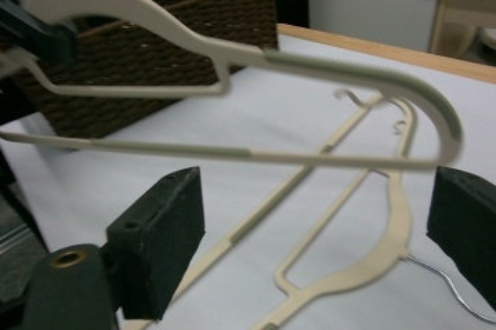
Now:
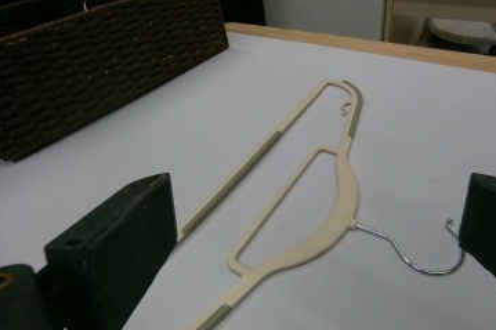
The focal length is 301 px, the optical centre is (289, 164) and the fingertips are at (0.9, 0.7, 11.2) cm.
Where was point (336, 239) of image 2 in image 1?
[386, 268]
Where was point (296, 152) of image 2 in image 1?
[346, 169]
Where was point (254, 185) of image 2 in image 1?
[303, 200]
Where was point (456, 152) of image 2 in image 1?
out of view
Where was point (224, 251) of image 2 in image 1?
[271, 266]
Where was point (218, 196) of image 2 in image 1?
[267, 208]
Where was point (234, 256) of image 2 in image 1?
[281, 272]
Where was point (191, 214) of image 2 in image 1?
[239, 223]
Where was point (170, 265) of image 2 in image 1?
[218, 273]
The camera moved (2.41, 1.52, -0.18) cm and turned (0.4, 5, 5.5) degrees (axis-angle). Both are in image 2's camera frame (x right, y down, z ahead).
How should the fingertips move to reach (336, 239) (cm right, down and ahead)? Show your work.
In image 1: (386, 268)
Lens distortion: small
With the camera's turn undone = (386, 268) rotated by (-0.4, -5, -5.5) degrees = (367, 259)
Disparity in x = 367 - 336 = 31 px
Pixels from centre = 367 - 289 = 78 px
Depth = (focal length * move right - pixels from centre * move ahead) / disparity = (301 * 2.41 - 78 * (-0.18)) / 31 = (725.41 - (-14.04)) / 31 = 739.45 / 31 = 23.9 cm
Right of the camera = (x - centre x) * depth / focal length = (336 - 289) * 23.9 / 301 = 3.7 cm
Down from the camera = (y - centre y) * depth / focal length = (239 - 164) * 23.9 / 301 = 6.0 cm
Offset = (right, down, depth) - fingertips = (3.7, 6.0, 23.9) - (0.9, 0.7, 11.2) = (2.8, 5.3, 12.7) cm
Between the fingers? no
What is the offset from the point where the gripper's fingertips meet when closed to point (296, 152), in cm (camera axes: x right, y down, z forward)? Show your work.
In image 1: (346, 169)
Lens distortion: small
With the camera's turn undone = (346, 169) rotated by (-0.4, -5, -5.5) degrees = (320, 167)
Disparity in x = 320 - 296 = 24 px
Pixels from centre = 320 - 289 = 31 px
Depth = (focal length * move right - pixels from centre * move ahead) / disparity = (301 * 2.41 - 31 * (-0.18)) / 24 = (725.41 - (-5.58)) / 24 = 730.99 / 24 = 30.5 cm
Right of the camera = (x - centre x) * depth / focal length = (296 - 289) * 30.5 / 301 = 0.7 cm
Down from the camera = (y - centre y) * depth / focal length = (152 - 164) * 30.5 / 301 = -1.2 cm
Offset = (right, down, depth) - fingertips = (0.7, -1.2, 30.5) - (0.9, 0.7, 11.2) = (-0.2, -1.9, 19.3) cm
Between the fingers? no
